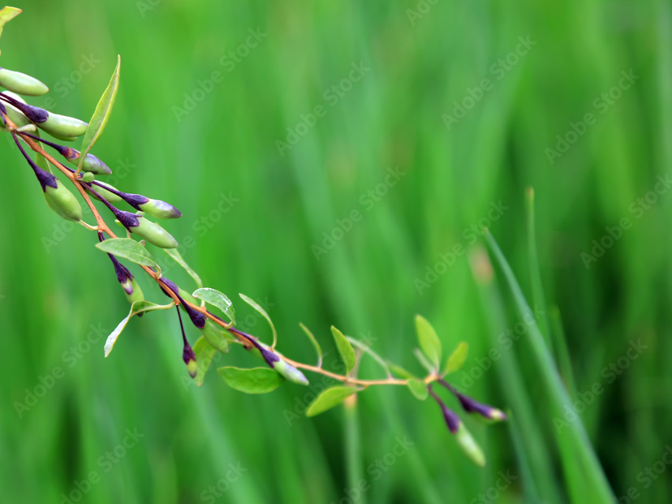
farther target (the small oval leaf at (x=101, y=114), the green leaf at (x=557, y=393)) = The green leaf
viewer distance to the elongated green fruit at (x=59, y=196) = 17.1 centimeters
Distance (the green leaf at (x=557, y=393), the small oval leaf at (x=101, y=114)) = 14.9 centimeters
